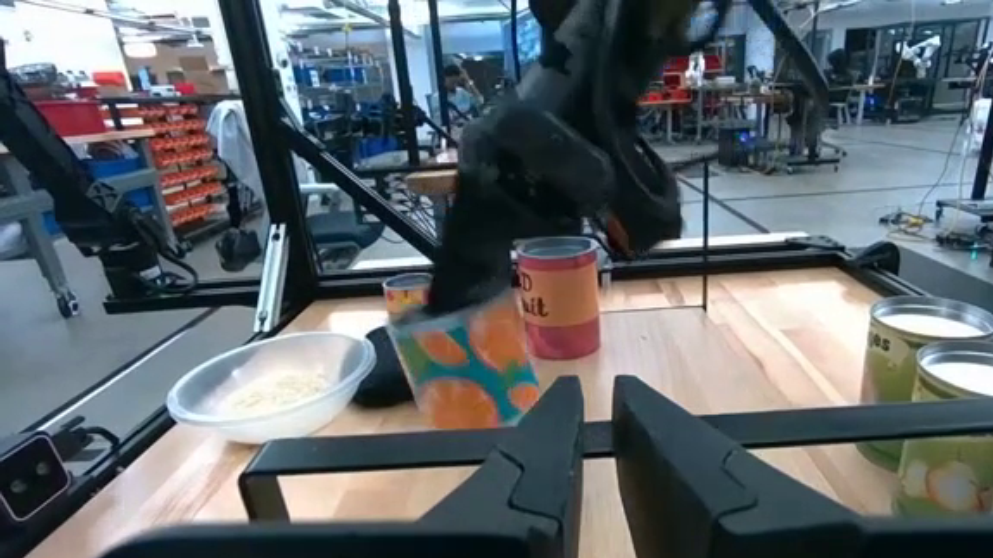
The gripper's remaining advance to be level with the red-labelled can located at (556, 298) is 31.1 cm.
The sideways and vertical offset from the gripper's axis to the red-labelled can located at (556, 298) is 0.6 cm to the left and 8.7 cm down.
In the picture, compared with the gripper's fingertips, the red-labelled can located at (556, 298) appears higher.
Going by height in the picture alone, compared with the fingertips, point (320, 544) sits lower.
